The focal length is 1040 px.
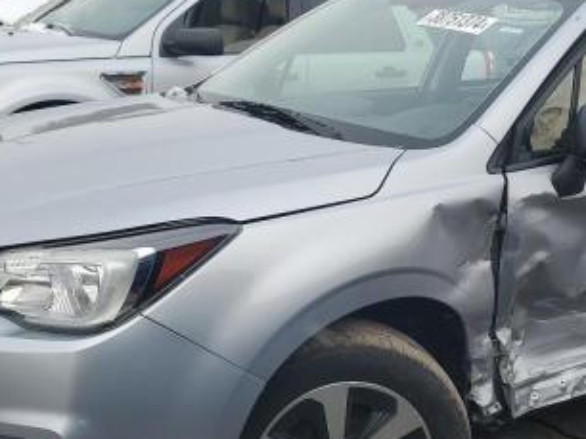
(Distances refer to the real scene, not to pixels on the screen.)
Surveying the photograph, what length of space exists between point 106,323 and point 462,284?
103cm

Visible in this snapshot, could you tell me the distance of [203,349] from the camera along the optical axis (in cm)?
249

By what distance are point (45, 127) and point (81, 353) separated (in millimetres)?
1259

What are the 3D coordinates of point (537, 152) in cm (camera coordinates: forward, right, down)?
(311, 74, -20)

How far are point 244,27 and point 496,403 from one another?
14.4 feet

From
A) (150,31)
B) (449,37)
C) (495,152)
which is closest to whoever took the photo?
(495,152)

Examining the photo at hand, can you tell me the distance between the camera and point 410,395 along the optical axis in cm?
278

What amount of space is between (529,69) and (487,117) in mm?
244

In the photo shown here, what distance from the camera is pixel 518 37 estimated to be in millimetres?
3375

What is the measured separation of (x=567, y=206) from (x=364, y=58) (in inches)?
42.5

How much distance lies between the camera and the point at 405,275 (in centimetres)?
279

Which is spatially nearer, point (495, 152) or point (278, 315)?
point (278, 315)

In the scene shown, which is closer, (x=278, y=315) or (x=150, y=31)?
(x=278, y=315)

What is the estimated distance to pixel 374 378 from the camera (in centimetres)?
273

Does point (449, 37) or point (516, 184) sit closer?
point (516, 184)

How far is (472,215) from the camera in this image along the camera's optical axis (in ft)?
9.61

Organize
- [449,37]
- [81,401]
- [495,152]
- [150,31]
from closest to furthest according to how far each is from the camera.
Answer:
1. [81,401]
2. [495,152]
3. [449,37]
4. [150,31]

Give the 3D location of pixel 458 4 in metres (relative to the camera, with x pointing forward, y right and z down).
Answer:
(3.74, 0.60, -0.78)

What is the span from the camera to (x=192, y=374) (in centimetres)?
248

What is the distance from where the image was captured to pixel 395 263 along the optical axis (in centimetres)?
277

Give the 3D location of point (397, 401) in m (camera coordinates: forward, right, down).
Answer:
(2.78, 0.28, 0.49)

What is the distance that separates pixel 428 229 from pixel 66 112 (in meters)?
1.54

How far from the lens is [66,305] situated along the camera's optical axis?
2501mm
